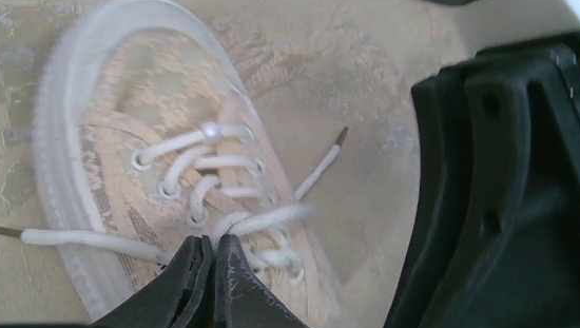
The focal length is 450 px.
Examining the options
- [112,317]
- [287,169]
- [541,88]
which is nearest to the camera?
[112,317]

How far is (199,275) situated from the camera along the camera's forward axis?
10.3cm

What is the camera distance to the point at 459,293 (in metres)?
0.141

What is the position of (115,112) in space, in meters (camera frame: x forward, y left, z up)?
(0.184, 0.074, 0.022)

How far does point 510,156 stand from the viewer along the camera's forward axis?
127mm

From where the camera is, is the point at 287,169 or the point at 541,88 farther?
the point at 287,169

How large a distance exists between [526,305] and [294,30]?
22.8 centimetres

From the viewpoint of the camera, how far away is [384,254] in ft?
0.893

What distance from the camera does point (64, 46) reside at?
188mm

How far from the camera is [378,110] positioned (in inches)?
12.71

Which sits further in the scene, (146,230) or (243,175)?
(243,175)

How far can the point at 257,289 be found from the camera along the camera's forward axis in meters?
0.096

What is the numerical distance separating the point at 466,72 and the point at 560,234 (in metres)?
0.057

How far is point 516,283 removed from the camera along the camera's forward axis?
142mm

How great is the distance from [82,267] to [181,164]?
5.6 cm

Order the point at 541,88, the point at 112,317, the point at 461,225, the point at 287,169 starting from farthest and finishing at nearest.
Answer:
the point at 287,169 > the point at 461,225 > the point at 541,88 > the point at 112,317

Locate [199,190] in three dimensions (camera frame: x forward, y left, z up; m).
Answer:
(0.181, 0.037, -0.011)

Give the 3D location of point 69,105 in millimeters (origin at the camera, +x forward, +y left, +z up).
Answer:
(176, 90, 24)

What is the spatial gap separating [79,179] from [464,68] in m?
0.143

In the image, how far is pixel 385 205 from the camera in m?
0.289

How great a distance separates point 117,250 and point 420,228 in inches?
4.27

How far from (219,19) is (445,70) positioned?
167 mm

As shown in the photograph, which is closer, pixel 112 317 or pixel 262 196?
pixel 112 317
